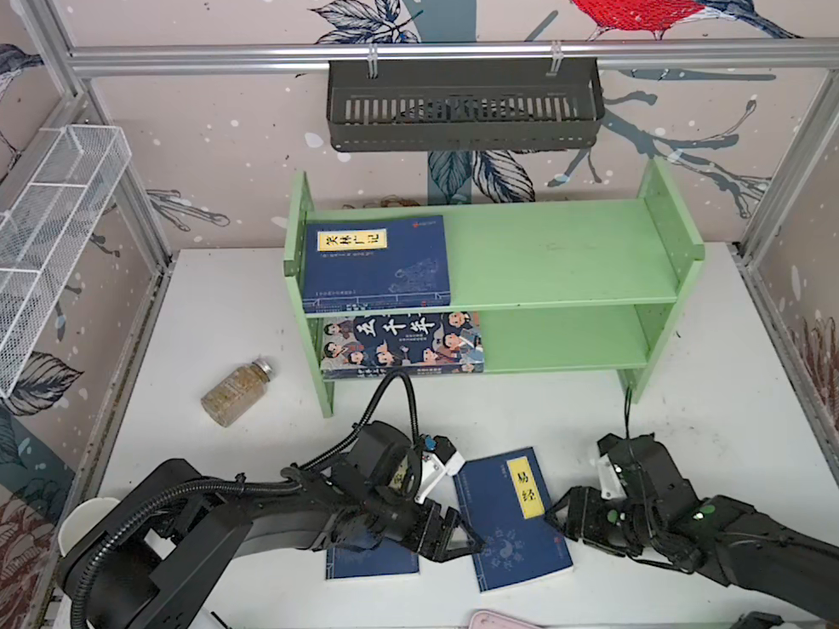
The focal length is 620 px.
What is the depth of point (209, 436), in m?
0.978
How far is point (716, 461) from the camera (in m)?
0.956
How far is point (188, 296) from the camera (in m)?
1.177
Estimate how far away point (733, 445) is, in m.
0.967
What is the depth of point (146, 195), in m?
1.164
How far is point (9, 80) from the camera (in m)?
0.852
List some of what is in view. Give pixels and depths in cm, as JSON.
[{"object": "black hanging wire basket", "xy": [376, 105], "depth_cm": 95.3}]
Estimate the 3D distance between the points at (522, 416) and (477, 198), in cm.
43.7
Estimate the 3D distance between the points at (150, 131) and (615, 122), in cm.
79.9
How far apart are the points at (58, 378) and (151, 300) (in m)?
0.298
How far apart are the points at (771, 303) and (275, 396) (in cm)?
94.6
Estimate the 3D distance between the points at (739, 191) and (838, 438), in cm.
47.0
